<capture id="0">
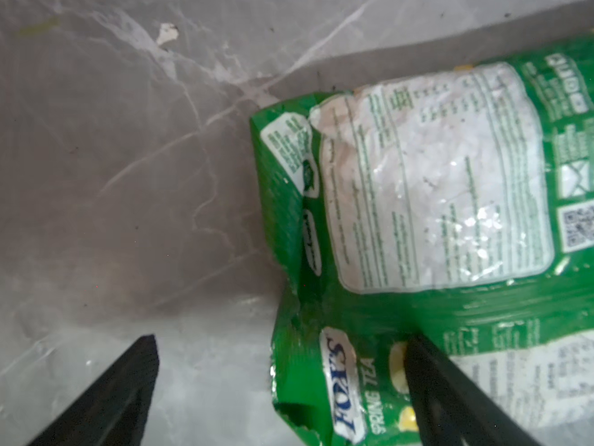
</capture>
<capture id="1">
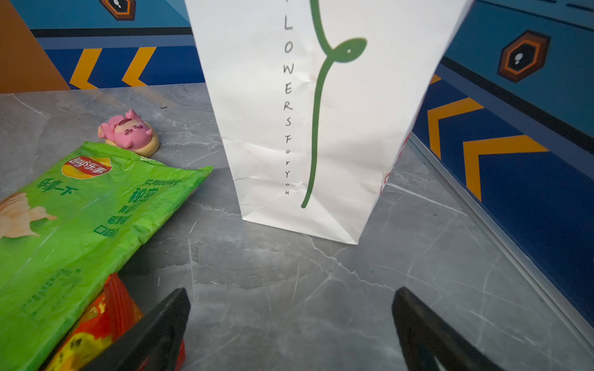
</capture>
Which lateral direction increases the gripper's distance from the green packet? right
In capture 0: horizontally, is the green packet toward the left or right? right
